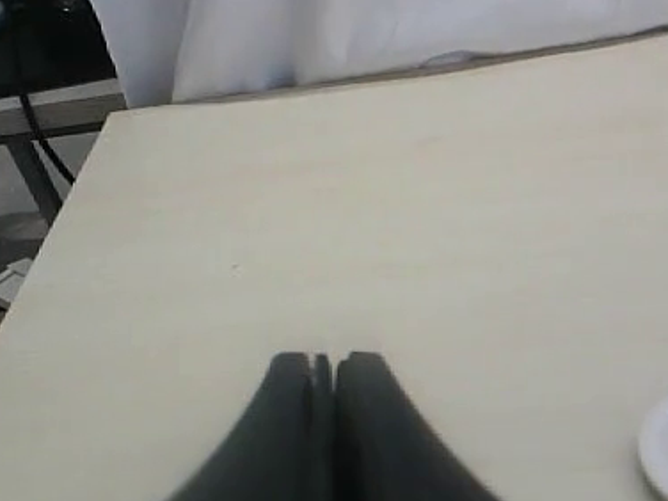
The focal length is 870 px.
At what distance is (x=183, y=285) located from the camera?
18.46 inches

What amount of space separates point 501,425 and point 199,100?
1.277 ft

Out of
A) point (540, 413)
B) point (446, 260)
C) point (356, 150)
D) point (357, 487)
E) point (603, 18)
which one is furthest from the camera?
point (603, 18)

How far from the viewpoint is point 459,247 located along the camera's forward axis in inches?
18.02

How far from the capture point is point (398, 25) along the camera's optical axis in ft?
2.066

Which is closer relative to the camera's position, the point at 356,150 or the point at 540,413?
the point at 540,413

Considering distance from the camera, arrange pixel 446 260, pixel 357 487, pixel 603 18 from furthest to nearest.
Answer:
pixel 603 18 > pixel 446 260 > pixel 357 487

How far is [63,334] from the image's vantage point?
45.0 centimetres

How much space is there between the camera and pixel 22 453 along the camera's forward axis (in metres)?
0.384

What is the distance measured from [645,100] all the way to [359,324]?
26.9 cm

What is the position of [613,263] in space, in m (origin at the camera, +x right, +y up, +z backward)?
(0.137, -0.006, -0.428)

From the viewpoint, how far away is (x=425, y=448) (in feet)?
0.293

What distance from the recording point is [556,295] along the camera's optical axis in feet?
1.361

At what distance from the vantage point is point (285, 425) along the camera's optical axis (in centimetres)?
9.3

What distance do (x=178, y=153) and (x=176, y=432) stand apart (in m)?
0.266

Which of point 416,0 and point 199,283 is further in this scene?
point 416,0

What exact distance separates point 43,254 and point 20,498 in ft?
0.619

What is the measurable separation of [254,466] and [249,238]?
0.414 m

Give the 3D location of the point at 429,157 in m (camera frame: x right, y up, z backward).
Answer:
(0.059, 0.058, -0.541)

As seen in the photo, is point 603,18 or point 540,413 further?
point 603,18

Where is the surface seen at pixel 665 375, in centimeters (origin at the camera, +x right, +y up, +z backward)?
(13.6, -5.1, -36.2)

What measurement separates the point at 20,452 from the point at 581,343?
0.817ft

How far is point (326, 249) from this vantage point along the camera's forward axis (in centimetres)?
47.4
